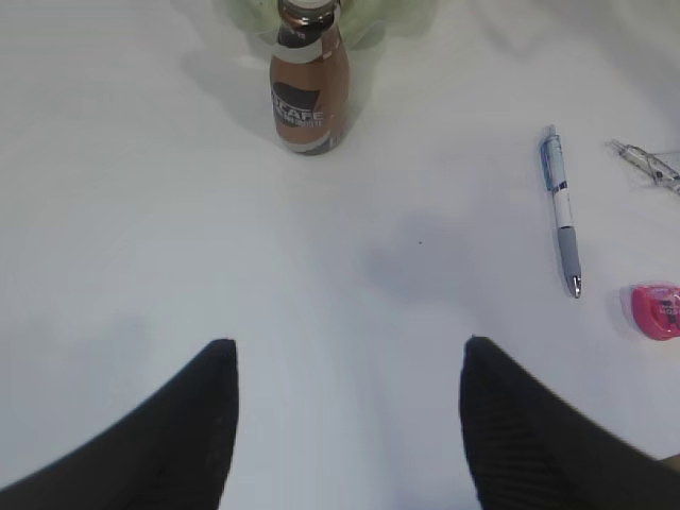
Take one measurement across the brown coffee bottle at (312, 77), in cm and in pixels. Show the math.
Actual size ≈ 5.4 cm
Endpoints: (270, 77), (349, 77)
Apparent size = 349 - 270 = 79 px
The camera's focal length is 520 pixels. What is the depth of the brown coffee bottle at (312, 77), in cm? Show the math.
Depth = focal length * actual size / apparent size = 520 * 5.4 / 79 = 35.5 cm
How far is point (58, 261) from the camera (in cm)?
38.8
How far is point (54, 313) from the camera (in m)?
0.375
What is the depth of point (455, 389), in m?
0.371
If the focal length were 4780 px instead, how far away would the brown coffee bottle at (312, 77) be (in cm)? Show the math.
Depth = focal length * actual size / apparent size = 4780 * 5.4 / 79 = 326.7 cm
